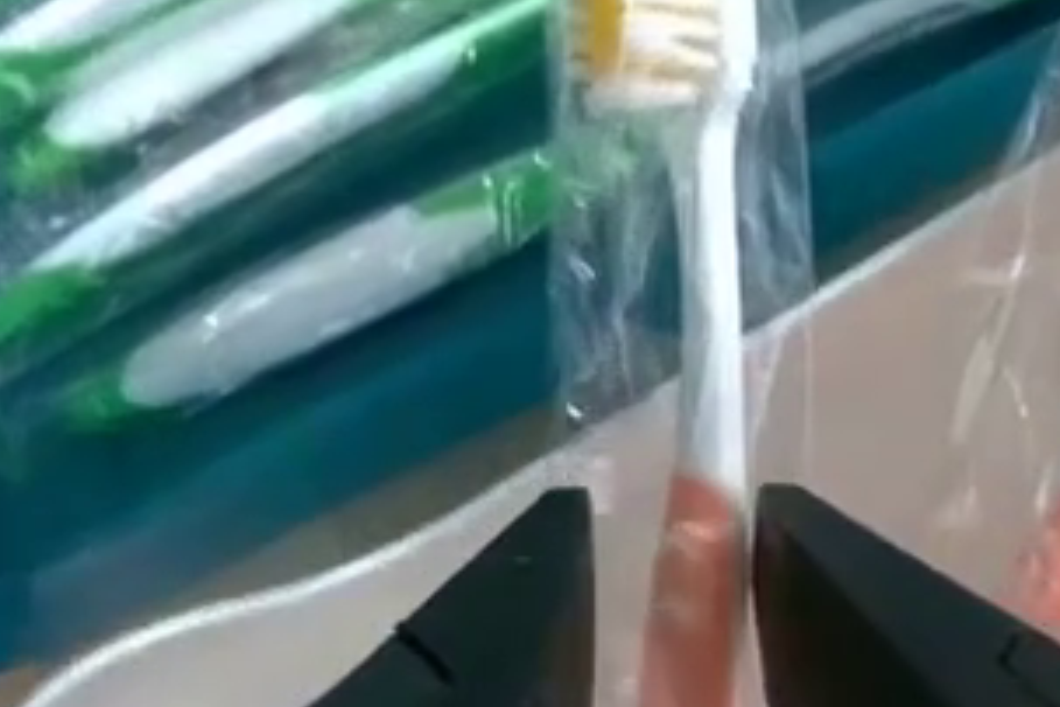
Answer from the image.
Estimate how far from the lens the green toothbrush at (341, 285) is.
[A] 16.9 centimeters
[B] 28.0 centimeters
A

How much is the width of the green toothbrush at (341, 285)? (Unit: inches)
0.5 inches

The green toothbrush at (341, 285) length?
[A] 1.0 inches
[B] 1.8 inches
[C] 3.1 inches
C

